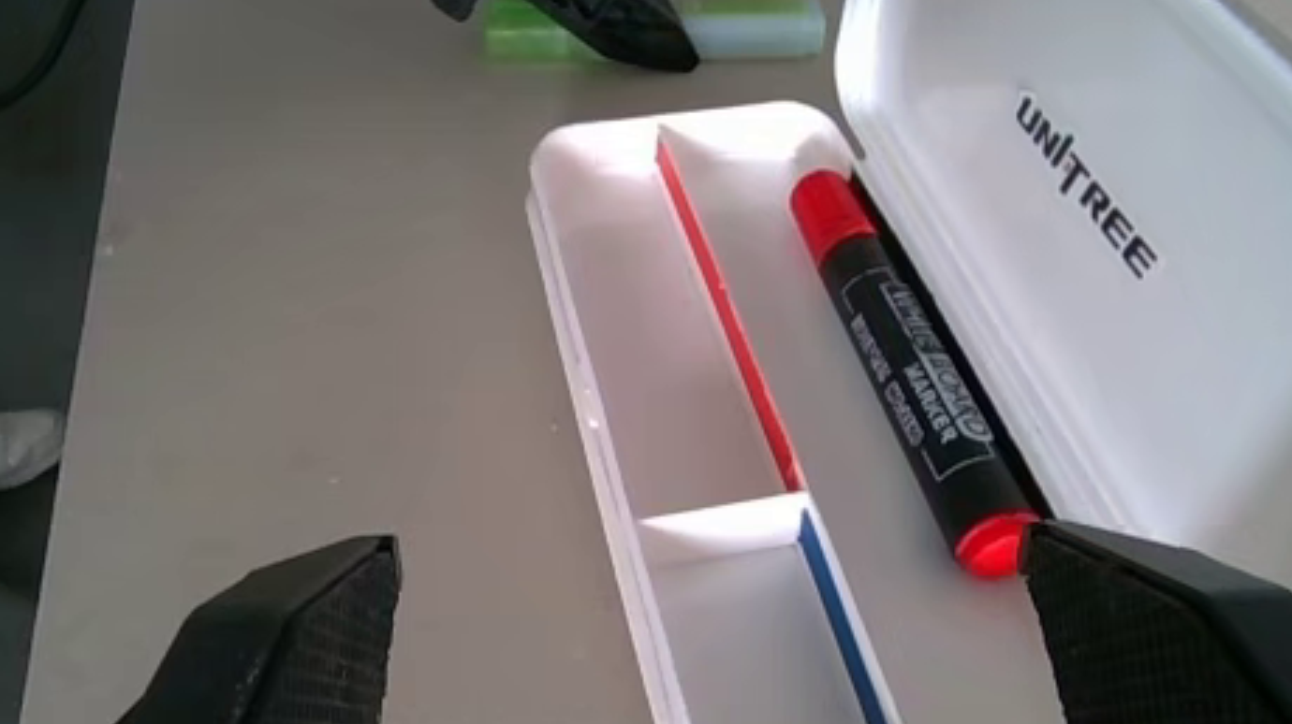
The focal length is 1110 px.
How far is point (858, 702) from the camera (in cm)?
21.5
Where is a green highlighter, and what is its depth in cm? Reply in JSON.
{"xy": [731, 23], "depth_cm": 34.1}
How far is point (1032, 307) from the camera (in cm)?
24.2
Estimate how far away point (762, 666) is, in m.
0.221
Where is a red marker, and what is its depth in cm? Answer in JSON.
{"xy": [973, 495], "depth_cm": 22.6}
